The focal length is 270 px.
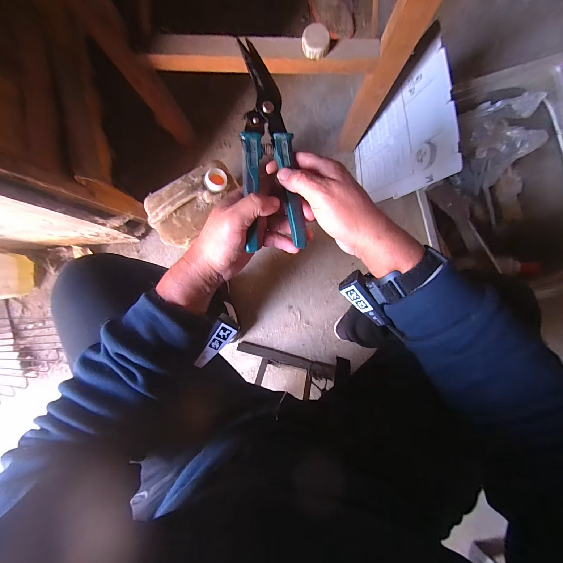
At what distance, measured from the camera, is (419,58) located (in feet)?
1.634

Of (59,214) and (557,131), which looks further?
(557,131)

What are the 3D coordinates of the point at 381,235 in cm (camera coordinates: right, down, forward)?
(9.5, -4.3, 25.2)

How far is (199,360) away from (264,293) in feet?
1.574

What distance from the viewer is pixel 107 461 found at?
267 mm

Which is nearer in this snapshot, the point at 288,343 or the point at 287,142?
the point at 287,142

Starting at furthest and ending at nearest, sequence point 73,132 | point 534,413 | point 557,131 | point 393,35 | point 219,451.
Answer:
point 557,131, point 73,132, point 393,35, point 219,451, point 534,413

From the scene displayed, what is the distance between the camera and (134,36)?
0.485m

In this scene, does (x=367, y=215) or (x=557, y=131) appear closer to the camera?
(x=367, y=215)

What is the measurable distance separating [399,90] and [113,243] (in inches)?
32.29

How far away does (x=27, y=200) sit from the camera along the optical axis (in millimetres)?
425

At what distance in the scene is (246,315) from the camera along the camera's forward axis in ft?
2.589

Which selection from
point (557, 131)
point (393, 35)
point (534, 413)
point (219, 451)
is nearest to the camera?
point (534, 413)

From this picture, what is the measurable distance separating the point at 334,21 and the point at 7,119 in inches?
32.50

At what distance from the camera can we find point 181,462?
33.7cm

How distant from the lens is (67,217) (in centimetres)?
51.7

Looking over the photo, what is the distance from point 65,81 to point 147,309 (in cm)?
48.2

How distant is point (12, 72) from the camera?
380 millimetres

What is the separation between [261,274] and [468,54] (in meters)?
0.841

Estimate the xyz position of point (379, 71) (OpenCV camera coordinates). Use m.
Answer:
(0.172, -0.368, 0.465)

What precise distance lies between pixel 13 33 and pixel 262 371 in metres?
0.787

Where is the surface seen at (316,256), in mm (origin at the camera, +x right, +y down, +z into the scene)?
(103, -73, 781)

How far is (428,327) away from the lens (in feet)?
0.848
